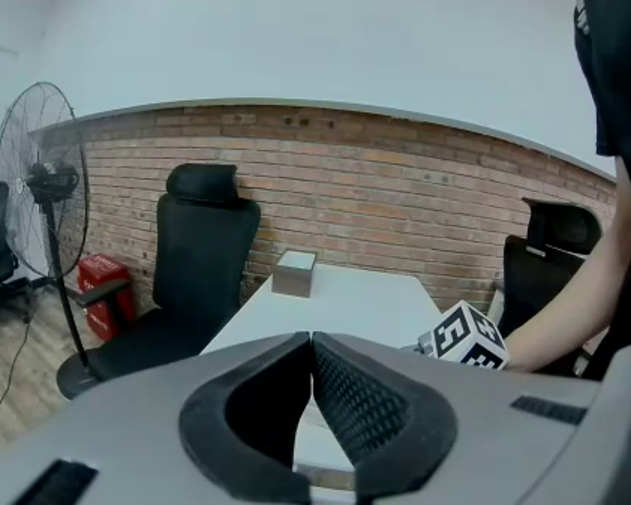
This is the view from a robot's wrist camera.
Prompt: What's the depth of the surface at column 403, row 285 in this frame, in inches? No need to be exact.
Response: approximately 36 inches

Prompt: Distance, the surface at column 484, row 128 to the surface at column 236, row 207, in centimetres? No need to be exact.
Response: approximately 111 centimetres

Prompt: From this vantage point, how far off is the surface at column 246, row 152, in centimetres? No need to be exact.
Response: approximately 95 centimetres

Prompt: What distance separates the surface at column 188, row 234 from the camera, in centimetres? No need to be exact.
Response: approximately 93 centimetres

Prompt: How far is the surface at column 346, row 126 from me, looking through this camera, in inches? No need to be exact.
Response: approximately 35 inches

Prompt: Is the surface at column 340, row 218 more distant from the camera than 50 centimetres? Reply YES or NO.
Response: YES

